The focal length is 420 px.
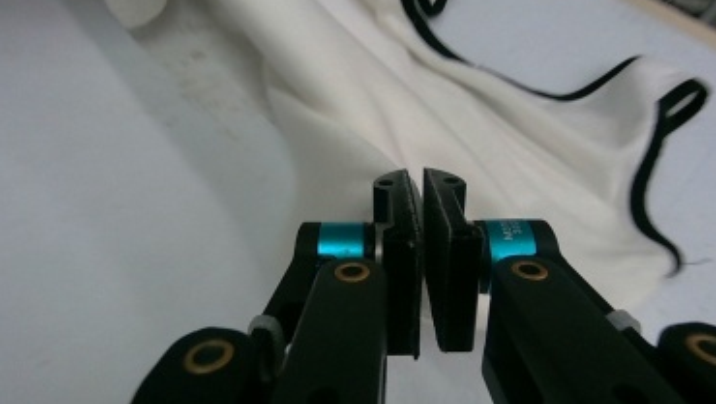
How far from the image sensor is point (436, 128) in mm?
217

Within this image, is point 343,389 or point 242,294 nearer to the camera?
point 343,389

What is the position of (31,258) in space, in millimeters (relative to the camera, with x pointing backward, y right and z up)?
(-178, -134, -23)

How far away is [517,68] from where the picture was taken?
0.289 meters

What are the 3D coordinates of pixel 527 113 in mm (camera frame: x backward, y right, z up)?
(-246, 101, 53)

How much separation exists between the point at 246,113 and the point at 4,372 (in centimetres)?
15.3

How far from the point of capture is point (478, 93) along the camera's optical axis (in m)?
0.257

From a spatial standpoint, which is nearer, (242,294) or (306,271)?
(306,271)

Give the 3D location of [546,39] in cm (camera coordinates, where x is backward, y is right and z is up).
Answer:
(-31.5, 14.4, 12.4)

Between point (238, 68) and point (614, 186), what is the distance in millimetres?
230

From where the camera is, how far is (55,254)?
0.589ft

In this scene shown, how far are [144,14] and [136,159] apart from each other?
4.32 inches

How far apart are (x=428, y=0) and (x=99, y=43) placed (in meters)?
0.216

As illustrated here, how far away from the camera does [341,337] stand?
0.058 m

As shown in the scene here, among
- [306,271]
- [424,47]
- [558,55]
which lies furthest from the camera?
[558,55]

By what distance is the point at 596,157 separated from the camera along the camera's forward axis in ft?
0.769

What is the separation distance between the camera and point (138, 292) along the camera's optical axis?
0.568ft

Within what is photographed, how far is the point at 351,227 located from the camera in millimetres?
91

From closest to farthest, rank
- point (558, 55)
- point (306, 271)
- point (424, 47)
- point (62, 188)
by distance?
1. point (306, 271)
2. point (62, 188)
3. point (424, 47)
4. point (558, 55)

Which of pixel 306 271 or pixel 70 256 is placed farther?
pixel 70 256

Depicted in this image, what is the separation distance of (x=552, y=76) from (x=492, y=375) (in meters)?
0.270

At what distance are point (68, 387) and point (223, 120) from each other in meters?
0.140

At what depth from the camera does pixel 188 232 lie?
19.1 cm
